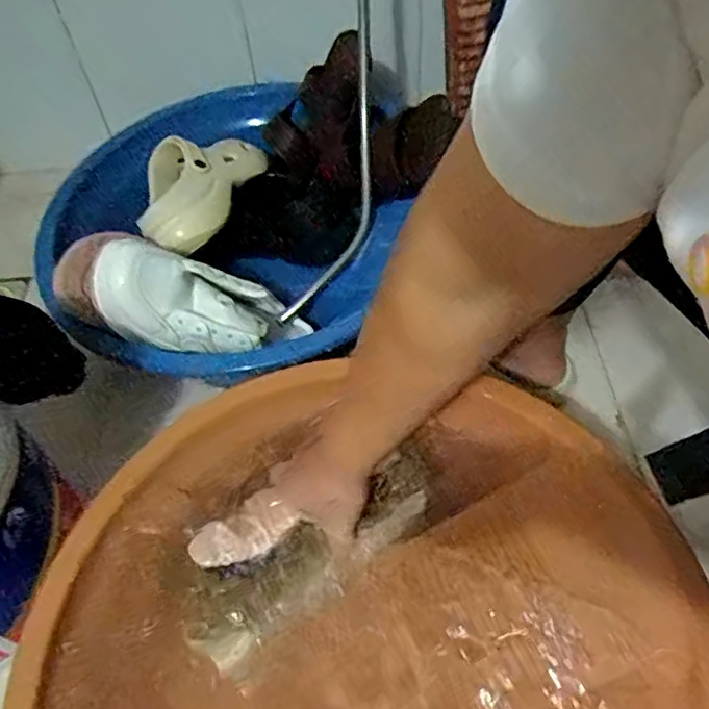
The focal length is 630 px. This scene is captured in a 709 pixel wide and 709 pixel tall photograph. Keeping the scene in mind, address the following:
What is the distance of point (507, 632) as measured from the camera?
1.532ft

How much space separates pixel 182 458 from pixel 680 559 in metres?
0.408

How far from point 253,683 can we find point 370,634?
96mm

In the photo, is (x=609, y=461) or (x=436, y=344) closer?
(x=436, y=344)

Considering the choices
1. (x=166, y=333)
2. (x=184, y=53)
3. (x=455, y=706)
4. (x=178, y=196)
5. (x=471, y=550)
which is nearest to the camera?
(x=455, y=706)

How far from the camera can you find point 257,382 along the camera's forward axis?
23.16 inches

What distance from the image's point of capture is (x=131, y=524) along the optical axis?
1.738ft

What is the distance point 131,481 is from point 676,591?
1.429ft

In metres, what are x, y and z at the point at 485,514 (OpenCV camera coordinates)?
(0.108, 0.132, 0.516)

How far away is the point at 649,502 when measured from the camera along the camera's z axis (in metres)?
0.483

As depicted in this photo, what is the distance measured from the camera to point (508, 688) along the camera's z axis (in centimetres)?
44.9

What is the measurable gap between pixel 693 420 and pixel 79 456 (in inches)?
26.30

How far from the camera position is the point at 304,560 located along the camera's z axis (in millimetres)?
510

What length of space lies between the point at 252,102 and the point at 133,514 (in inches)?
23.93

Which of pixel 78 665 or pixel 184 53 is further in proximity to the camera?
pixel 184 53

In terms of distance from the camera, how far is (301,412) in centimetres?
58.7

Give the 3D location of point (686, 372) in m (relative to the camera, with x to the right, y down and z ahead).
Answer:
(0.390, 0.021, 0.734)

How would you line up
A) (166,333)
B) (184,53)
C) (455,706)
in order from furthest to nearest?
(184,53), (166,333), (455,706)

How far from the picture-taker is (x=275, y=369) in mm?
600

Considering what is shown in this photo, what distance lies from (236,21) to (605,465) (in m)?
0.839

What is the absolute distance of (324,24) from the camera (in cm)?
109.6

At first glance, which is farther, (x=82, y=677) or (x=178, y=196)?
(x=178, y=196)

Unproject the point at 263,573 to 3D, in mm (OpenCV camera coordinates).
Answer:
(-73, 177, 506)
